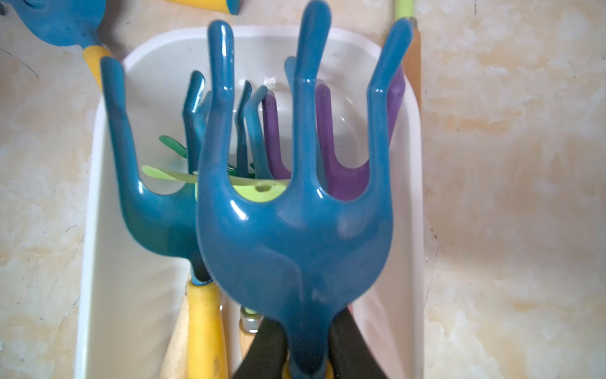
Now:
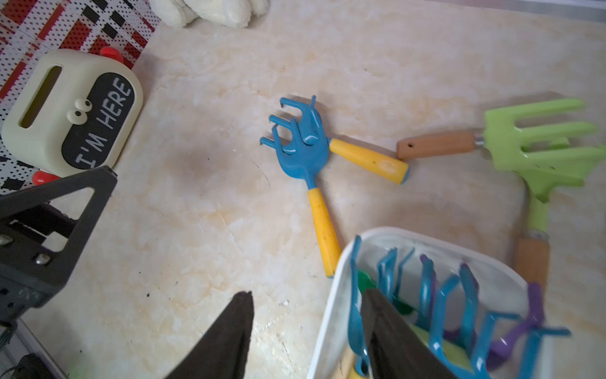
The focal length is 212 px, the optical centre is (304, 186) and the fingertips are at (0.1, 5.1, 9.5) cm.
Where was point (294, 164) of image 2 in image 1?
[51, 21]
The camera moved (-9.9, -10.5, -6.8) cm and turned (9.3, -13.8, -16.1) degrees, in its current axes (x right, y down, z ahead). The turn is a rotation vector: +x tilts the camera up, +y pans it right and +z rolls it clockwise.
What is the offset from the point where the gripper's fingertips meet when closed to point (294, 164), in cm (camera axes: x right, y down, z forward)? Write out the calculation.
Same point in image 1: (51, 21)
Lens distortion: small
Corrected for the turn = (51, 21) rotated by (-9.3, 13.8, 16.1) degrees = (199, 54)
Parallax in y = 54 - 164 = -110 px
Pixels from centre = 54 - 186 = -132 px
Depth = (focal length * move down - pixels from centre * move ahead) / parallax = (212 * (-10.5) - (-132) * (-6.8)) / (-110) = (-2226 - 897.6) / (-110) = -3123.6 / (-110) = 28.4 cm
Right of the camera ≈ -1.4 cm
Down from the camera ≈ -2.8 cm
From the fingertips = (right, down, depth) - fingertips = (-1.4, -2.8, 28.4) - (0.1, 5.1, 9.5) = (-1.5, -7.9, 18.9) cm
Between the fingers? no
